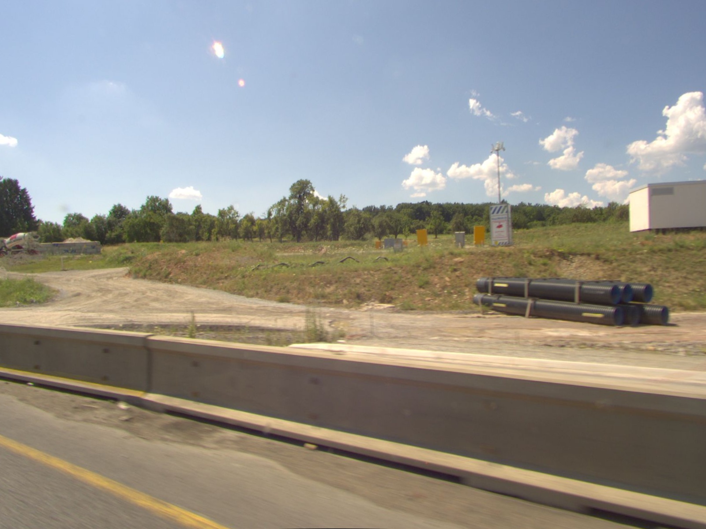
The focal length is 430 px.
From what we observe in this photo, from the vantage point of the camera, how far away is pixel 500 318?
18246 millimetres

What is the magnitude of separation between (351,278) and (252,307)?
6508 millimetres

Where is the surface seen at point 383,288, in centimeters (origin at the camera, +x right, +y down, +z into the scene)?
(164, 126, 2370)

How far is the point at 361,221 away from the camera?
263 ft

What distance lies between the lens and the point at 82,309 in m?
19.0

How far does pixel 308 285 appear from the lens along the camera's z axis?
24.7 metres

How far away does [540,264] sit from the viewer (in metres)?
24.2

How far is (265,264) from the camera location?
30.6m

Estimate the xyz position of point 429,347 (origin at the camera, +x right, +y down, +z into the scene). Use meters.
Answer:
(1.63, 1.71, 9.30)

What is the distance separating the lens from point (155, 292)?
83.7 feet

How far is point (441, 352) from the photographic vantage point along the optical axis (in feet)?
28.0

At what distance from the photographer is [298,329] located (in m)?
13.8

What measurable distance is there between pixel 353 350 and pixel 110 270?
117 feet

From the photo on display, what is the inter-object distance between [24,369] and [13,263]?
191ft

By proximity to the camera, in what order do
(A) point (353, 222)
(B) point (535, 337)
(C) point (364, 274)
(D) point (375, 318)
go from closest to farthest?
1. (B) point (535, 337)
2. (D) point (375, 318)
3. (C) point (364, 274)
4. (A) point (353, 222)

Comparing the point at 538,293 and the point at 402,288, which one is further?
the point at 402,288

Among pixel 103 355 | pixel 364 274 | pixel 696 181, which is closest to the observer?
pixel 103 355

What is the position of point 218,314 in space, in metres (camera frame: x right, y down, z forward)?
(-5.38, 1.93, 17.01)

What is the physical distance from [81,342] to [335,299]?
1759 cm

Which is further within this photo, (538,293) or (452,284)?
(452,284)

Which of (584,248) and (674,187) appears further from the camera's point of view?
(674,187)

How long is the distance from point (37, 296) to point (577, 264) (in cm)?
3073

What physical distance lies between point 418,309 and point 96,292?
18972 millimetres
